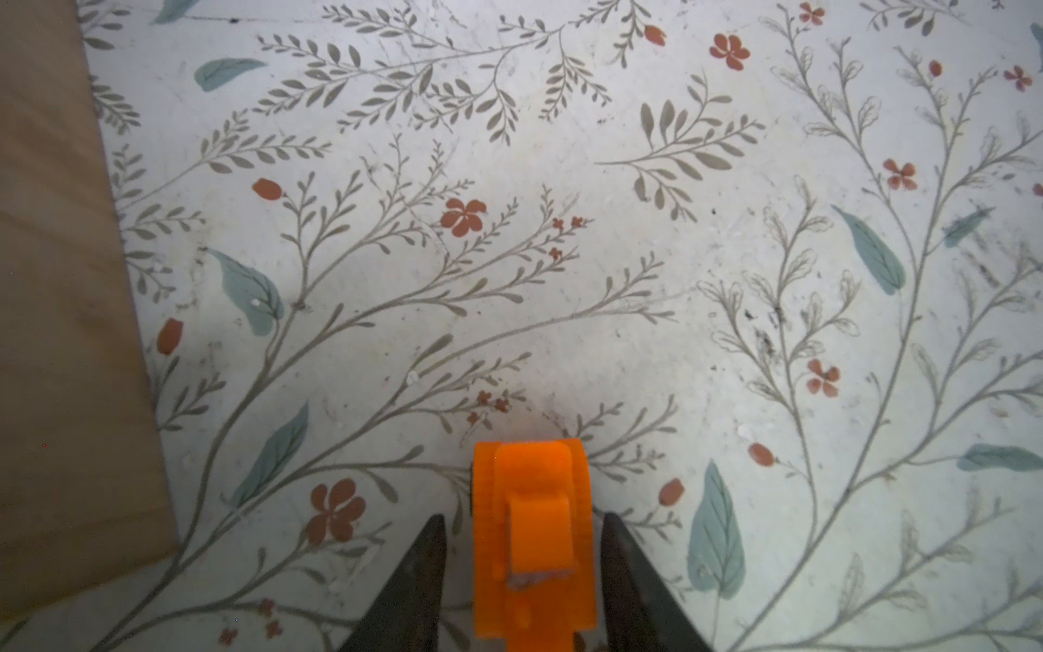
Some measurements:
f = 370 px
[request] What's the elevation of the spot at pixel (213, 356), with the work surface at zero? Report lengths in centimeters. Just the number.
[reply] 0.0
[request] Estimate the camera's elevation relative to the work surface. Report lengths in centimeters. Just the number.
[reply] 11.1
